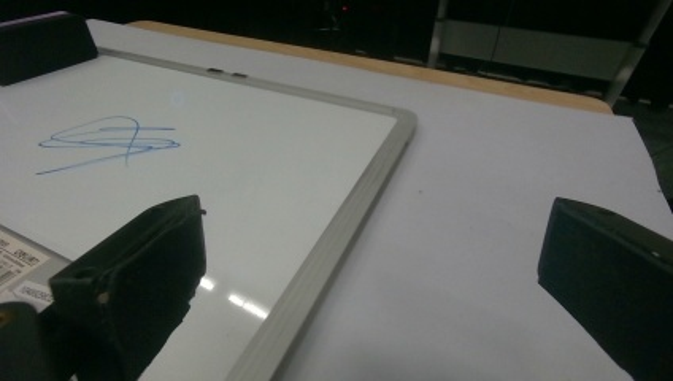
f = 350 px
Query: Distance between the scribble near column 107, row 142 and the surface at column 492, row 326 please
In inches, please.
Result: 11.9 inches
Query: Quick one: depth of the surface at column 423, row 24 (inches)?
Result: 64.3 inches
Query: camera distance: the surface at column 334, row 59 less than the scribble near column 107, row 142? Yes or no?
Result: no
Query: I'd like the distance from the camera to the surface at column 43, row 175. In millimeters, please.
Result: 244 millimeters
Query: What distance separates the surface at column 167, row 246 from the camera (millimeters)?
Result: 69 millimeters
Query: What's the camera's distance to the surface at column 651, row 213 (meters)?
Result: 0.228 meters
